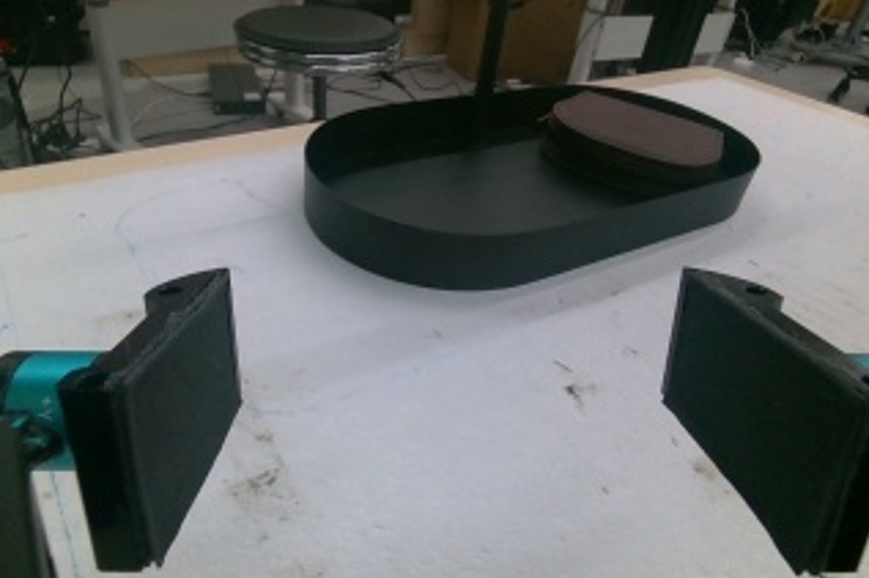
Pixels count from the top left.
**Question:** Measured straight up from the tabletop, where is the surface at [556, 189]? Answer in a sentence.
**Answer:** It's 0.0 inches up.

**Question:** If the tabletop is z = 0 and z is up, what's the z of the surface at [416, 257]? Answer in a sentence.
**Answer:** It's 0.6 inches up.

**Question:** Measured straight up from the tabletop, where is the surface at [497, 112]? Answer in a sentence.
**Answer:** It's 0.8 inches up.

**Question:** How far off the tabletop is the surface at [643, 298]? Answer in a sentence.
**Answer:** It's 0.0 inches up.

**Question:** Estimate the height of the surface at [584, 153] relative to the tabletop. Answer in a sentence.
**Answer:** It's 0.7 inches up.

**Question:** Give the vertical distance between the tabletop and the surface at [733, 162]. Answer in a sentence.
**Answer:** It's 0.7 inches up.

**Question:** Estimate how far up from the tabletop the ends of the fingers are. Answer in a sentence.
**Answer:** The drop is 3.4 inches.

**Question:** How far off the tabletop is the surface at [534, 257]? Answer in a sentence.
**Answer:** Its height is 0.6 inches.

